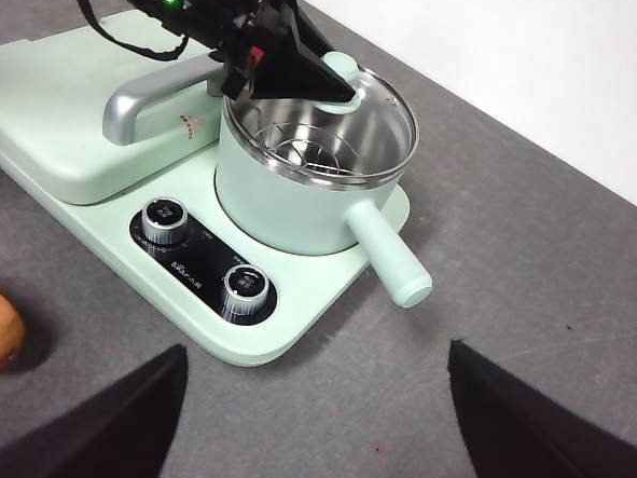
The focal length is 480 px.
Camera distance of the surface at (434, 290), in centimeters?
About 49 centimeters
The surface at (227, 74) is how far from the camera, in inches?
About 14 inches
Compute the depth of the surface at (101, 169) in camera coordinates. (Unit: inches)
About 14 inches
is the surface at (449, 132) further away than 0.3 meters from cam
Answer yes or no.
Yes
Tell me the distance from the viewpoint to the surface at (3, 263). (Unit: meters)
About 0.39 meters
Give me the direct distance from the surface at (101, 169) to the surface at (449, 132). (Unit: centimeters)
About 47 centimeters
